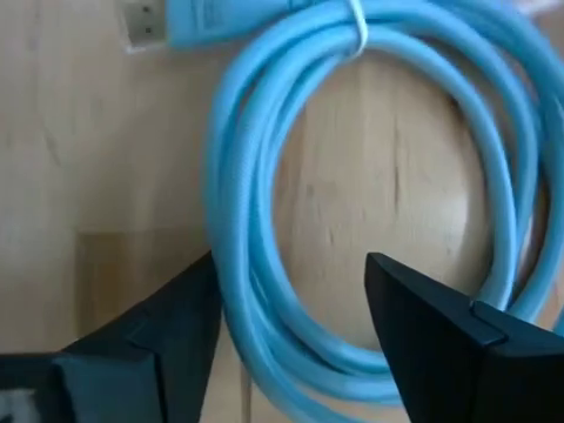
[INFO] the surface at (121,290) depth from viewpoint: 9.7 centimetres
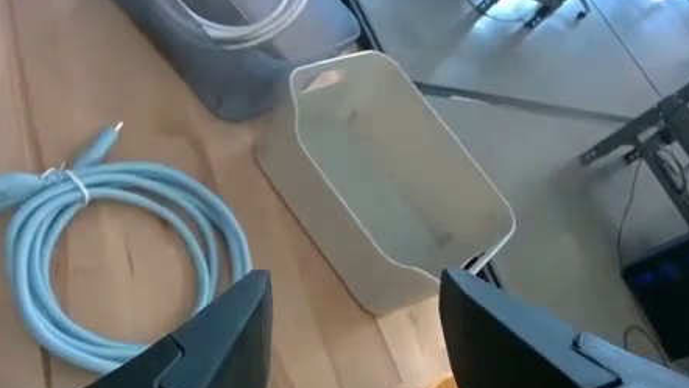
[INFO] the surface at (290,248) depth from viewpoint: 38.4 centimetres
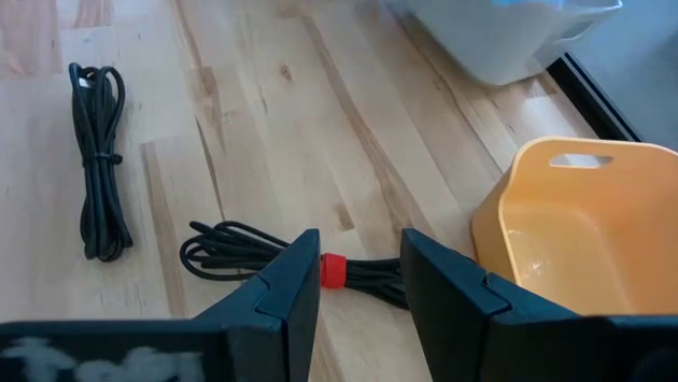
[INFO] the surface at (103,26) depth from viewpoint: 29.5 centimetres
